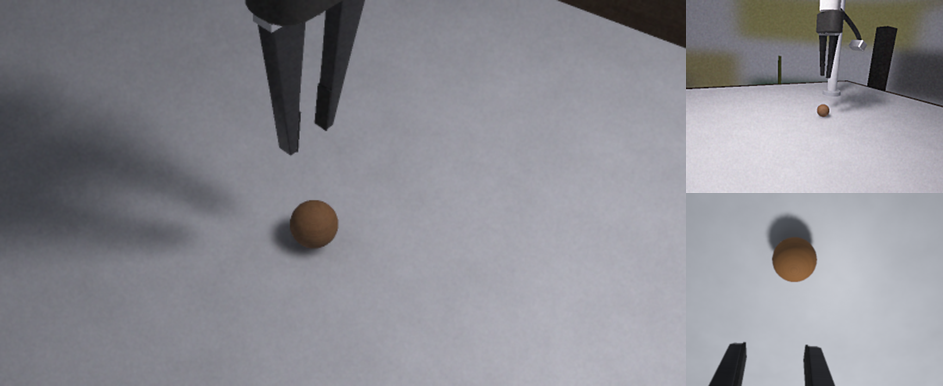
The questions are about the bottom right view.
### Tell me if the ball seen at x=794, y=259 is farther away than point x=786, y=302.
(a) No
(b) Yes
a

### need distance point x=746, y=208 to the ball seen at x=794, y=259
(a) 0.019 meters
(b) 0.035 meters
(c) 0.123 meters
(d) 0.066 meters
d

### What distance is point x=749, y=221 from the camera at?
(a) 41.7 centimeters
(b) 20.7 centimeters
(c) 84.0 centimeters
b

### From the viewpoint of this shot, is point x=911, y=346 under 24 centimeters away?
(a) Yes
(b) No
b

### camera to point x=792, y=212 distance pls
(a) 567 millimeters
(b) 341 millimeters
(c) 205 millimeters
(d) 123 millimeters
c

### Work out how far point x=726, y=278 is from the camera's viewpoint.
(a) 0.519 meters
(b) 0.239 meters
b

